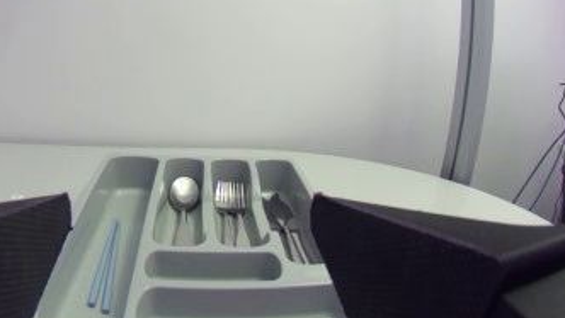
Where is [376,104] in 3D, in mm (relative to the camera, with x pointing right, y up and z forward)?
(224, 121, 887)

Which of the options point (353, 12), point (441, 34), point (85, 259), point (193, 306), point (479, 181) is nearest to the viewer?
point (193, 306)

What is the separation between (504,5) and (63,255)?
44.70 inches

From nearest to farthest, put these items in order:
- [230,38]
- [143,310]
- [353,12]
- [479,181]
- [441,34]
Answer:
[143,310] < [230,38] < [353,12] < [441,34] < [479,181]

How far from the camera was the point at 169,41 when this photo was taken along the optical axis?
71.4cm

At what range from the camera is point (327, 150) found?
2.924 ft

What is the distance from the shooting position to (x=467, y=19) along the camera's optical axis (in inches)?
25.42

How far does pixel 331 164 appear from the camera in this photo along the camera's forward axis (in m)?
0.766

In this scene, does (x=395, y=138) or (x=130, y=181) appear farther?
(x=395, y=138)

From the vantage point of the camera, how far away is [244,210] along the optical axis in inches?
20.81

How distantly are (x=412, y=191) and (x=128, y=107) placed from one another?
57.0 centimetres

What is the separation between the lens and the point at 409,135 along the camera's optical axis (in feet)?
3.089

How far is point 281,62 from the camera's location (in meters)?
0.791

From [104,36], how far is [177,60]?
15.6 cm

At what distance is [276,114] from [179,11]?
298 mm

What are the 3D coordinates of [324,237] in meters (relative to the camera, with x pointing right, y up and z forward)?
(0.011, -0.020, 0.096)

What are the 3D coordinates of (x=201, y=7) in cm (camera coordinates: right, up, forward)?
(-15.3, 29.7, 70.8)

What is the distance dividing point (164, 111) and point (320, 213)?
2.350 ft

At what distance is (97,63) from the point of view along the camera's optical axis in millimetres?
688

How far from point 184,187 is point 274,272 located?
22.8 centimetres

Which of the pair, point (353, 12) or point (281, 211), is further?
point (353, 12)

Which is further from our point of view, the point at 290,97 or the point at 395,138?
the point at 395,138

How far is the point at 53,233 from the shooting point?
83 mm
